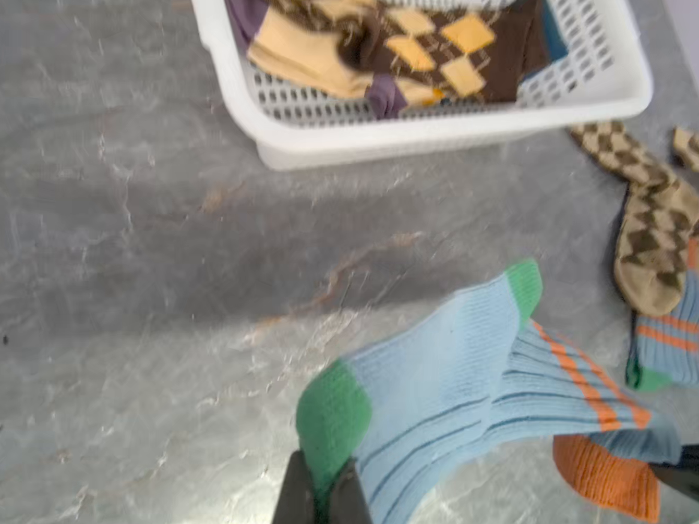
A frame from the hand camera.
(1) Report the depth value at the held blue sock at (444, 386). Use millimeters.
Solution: I'd say 119 mm.
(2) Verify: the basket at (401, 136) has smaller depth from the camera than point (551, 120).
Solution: Yes.
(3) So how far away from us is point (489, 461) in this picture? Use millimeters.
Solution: That's 308 mm.
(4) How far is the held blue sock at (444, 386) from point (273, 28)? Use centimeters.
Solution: It comes to 29.6 cm.
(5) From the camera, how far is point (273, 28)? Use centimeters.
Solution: Point (273, 28) sits about 29.3 cm away.
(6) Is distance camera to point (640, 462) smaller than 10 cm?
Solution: No.
